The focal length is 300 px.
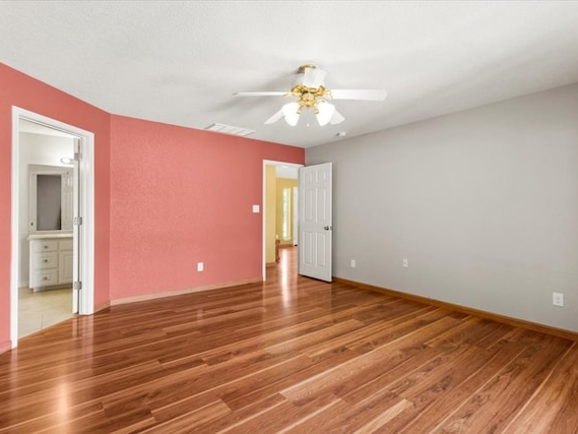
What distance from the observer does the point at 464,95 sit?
3167 mm

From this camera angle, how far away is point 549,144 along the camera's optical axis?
9.92 ft

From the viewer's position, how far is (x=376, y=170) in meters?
4.67

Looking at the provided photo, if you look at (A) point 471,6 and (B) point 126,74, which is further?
(B) point 126,74

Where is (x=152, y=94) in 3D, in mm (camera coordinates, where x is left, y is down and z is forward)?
(1422, -1283, 3133)

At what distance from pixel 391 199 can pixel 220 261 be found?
2807mm

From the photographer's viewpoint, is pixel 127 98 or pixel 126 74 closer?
pixel 126 74

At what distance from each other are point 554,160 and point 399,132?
5.99 feet

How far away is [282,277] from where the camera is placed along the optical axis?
218 inches

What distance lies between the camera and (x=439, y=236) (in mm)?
3930

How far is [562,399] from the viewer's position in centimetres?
195

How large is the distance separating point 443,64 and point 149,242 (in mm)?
3947

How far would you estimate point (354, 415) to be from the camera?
1.80m

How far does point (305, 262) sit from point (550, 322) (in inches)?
140

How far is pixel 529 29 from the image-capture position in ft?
6.64

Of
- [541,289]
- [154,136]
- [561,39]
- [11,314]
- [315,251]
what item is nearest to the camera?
[561,39]

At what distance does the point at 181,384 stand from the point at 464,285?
333cm

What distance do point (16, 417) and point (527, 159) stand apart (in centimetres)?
469

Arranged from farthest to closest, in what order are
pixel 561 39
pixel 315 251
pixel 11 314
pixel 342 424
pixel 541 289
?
1. pixel 315 251
2. pixel 541 289
3. pixel 11 314
4. pixel 561 39
5. pixel 342 424

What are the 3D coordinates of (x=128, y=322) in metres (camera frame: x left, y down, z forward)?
(1.75, 1.15, 3.27)

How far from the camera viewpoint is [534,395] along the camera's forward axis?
1.99 metres

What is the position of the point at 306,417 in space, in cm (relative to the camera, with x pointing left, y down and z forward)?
(-10, 118, 177)

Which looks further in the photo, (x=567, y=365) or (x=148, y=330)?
(x=148, y=330)
